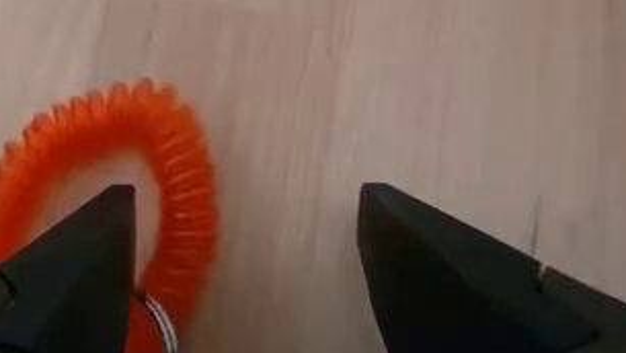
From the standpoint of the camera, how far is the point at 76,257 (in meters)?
0.076

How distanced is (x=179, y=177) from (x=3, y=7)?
0.053m

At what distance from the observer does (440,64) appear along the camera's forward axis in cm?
12.9

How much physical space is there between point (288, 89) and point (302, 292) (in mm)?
37

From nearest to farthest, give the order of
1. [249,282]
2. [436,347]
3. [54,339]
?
[54,339] < [436,347] < [249,282]

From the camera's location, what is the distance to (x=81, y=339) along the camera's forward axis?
7.3 cm

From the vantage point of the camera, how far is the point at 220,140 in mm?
121

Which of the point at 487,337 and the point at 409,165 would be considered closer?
the point at 487,337

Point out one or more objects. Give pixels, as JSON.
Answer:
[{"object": "orange coil band", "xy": [189, 198]}]

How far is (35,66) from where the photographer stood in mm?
120

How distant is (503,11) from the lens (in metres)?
0.133

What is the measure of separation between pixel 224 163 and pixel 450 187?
0.040 metres

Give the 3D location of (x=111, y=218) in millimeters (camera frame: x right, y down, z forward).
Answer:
(-27, 6, 88)

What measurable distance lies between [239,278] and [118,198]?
2.9cm

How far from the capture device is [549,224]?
124 millimetres

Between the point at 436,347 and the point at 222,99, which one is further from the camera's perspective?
the point at 222,99

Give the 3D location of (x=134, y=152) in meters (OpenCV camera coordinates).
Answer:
(-0.032, -0.004, 0.117)

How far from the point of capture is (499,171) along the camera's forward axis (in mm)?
125
